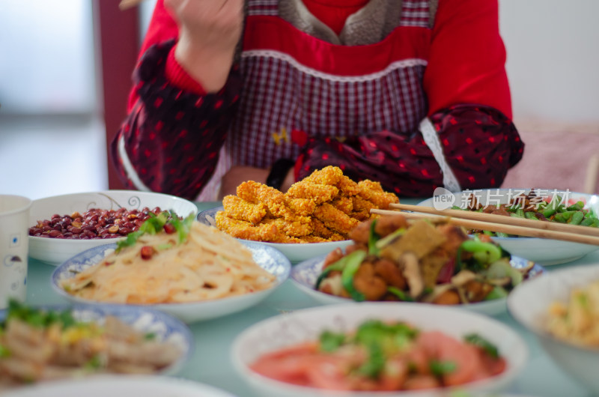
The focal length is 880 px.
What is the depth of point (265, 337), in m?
0.616
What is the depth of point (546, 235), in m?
0.815
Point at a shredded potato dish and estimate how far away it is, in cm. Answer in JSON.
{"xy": [172, 267], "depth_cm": 73.7}
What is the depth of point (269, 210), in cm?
95.6
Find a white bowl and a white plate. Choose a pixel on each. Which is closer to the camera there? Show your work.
White bowl: at (350, 322), depth ≈ 63.5 cm
White plate: at (314, 270), depth ≈ 78.6 cm
Comparison: 63.5 < 78.6
Answer: white bowl
